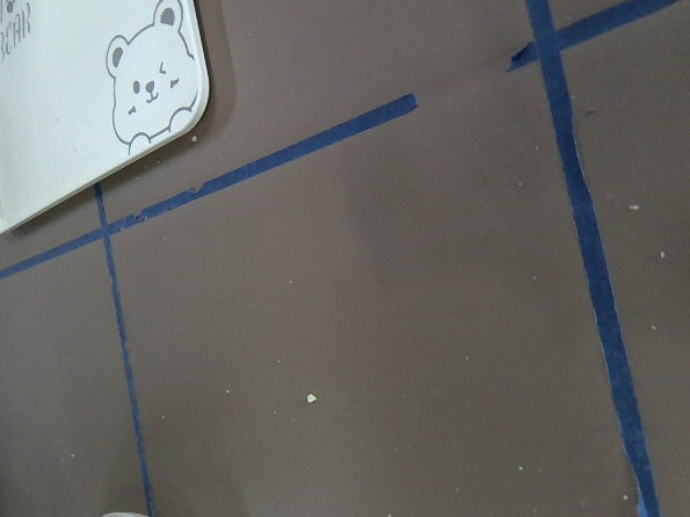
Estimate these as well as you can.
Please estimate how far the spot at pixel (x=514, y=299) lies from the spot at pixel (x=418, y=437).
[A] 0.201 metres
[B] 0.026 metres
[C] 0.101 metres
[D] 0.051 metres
[C]

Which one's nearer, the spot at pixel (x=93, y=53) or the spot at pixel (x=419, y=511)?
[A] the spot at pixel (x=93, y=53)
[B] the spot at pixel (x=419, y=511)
[B]

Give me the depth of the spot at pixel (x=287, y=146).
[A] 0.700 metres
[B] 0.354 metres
[B]

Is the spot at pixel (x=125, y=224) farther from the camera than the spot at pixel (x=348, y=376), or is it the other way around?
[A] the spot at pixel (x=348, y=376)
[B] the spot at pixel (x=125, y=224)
[B]

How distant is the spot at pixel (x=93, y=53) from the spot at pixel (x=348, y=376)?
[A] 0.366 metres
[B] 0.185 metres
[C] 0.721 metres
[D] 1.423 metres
[A]

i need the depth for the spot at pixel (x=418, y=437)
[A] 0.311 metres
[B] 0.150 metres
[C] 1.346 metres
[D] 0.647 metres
[A]

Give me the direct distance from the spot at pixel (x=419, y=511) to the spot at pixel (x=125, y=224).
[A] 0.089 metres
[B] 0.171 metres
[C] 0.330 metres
[C]

